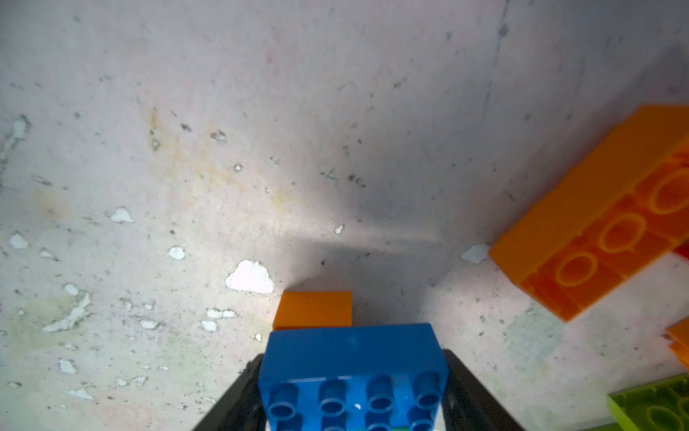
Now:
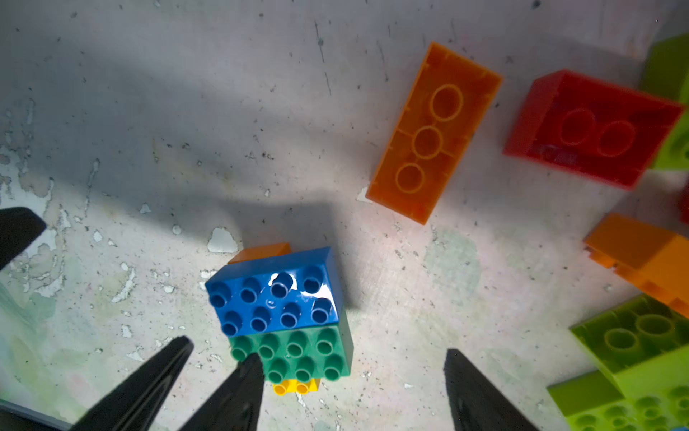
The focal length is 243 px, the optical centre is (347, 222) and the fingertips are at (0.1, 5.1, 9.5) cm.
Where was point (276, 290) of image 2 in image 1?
[378, 404]
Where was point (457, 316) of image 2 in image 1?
[514, 379]
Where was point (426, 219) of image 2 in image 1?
[570, 316]
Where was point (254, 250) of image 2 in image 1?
[307, 301]
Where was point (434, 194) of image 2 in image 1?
[595, 294]
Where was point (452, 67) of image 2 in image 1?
out of view
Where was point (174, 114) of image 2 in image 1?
[205, 77]
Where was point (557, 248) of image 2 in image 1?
[640, 332]
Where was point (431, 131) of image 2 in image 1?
[633, 222]
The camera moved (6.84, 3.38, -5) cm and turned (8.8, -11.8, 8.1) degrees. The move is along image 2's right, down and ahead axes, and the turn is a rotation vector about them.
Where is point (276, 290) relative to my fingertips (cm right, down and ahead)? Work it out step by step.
Same point in image 1: (378, 404)
Lens distortion: small
Corrected for the turn = (378, 404) rotated by (-8.8, 11.8, -8.1) degrees = (475, 474)
Parallax in x = 475 - 276 = 199 px
Pixels from centre = 475 - 347 = 128 px
Depth = (focal length · move right - pixels from centre · move ahead) / parallax = (243 · 6.84 - 128 · (-5)) / 199 = (1662.12 - (-640)) / 199 = 2302.12 / 199 = 11.6 cm
Right of the camera ≈ -3.4 cm
Down from the camera ≈ 3.0 cm
Offset = (right, down, depth) - fingertips = (-3.4, 3.0, 11.6) - (0.1, 5.1, 9.5) = (-3.5, -2.1, 2.1) cm
If I closed now, would that point be between the fingertips? no
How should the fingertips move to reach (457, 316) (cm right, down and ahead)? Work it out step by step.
Same point in image 1: (514, 379)
Lens distortion: small
Corrected for the turn = (514, 379) rotated by (-8.8, 11.8, -8.1) degrees = (667, 443)
Parallax in x = 667 - 457 = 210 px
Pixels from centre = 667 - 347 = 320 px
Depth = (focal length · move right - pixels from centre · move ahead) / parallax = (243 · 6.84 - 320 · (-5)) / 210 = (1662.12 - (-1600)) / 210 = 3262.12 / 210 = 15.5 cm
Right of the camera ≈ 7.0 cm
Down from the camera ≈ 5.6 cm
Offset = (right, down, depth) - fingertips = (7.0, 5.6, 15.5) - (0.1, 5.1, 9.5) = (6.9, 0.5, 6.0) cm
If I closed now, would that point be between the fingertips? no
